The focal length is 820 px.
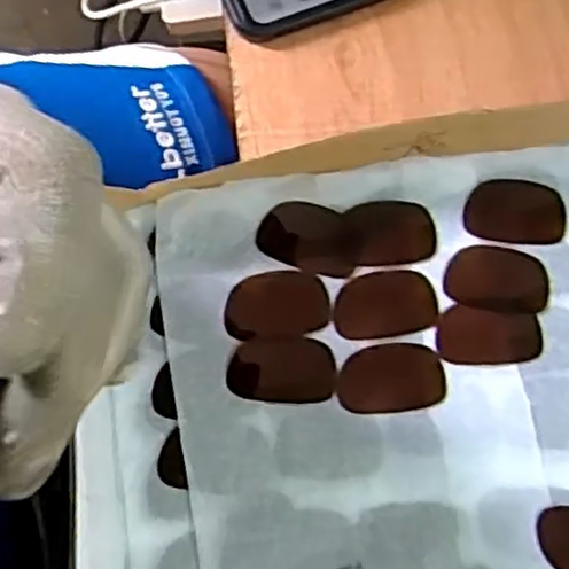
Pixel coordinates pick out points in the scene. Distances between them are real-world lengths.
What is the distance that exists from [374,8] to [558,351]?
0.204m

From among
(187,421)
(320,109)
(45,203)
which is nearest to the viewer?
(45,203)

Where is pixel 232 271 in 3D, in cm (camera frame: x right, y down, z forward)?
(-2.6, -0.7, 39.5)

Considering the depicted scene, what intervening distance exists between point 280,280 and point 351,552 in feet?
0.418

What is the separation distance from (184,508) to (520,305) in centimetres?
18.7

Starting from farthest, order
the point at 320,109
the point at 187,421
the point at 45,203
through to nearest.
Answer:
the point at 320,109
the point at 187,421
the point at 45,203

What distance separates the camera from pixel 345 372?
39.5 cm

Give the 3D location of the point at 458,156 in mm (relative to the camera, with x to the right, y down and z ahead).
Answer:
(84, -63, 405)

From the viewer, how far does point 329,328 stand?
39.7 centimetres

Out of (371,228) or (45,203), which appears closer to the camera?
(45,203)

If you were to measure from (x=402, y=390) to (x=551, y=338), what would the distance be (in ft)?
0.254

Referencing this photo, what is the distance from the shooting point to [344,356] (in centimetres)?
39.6

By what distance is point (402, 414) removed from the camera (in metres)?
0.393

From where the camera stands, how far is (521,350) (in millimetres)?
404

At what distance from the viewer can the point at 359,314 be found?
1.311 feet

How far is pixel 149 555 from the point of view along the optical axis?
1.226 feet

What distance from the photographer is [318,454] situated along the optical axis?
388 mm

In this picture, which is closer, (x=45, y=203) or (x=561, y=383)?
(x=45, y=203)

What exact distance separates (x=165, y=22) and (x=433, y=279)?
267 millimetres

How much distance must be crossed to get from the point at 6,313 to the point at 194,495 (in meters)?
0.249

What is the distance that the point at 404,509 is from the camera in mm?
389

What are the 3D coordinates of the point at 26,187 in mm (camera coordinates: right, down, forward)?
(-46, -18, 143)

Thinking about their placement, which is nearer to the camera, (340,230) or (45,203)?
(45,203)
